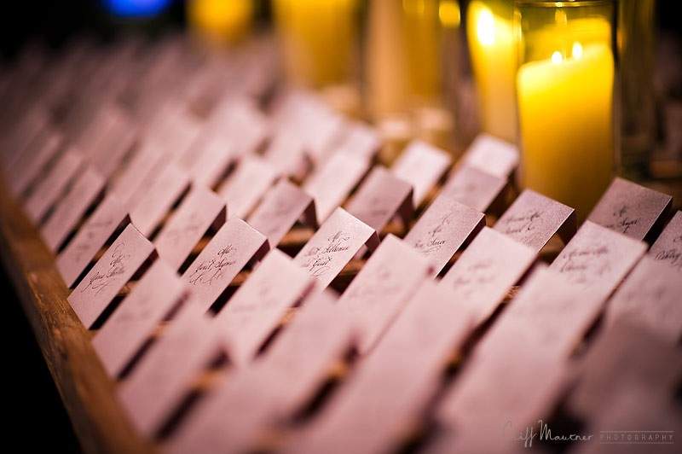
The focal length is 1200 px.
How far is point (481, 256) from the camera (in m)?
0.774
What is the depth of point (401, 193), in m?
0.955
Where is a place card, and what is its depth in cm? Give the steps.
Location: (169, 370)
Edges: (133, 423), (205, 317)
Size in the image = √((205 − 133)² + (423 − 317)²) = 128 px
Physical size ≈ 7.5 cm
Depth = focal length × physical size ÷ size in the image = 1200 × 7.5 ÷ 128 = 70.3 cm
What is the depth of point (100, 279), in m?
0.868
